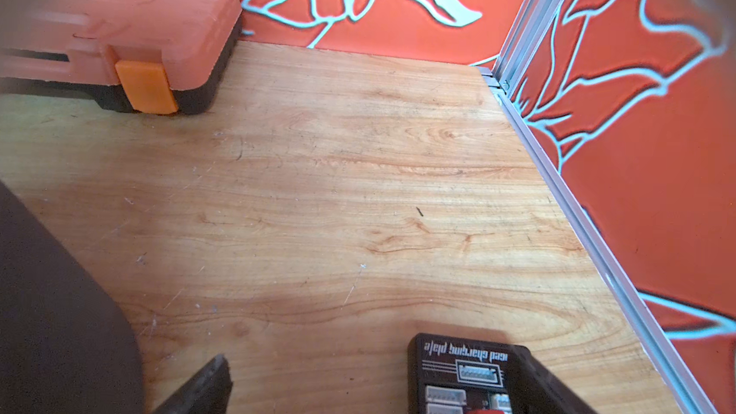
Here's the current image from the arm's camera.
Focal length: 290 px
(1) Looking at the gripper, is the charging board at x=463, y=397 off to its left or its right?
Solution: Right
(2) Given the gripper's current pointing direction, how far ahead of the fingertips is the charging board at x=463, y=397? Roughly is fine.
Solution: 1 in
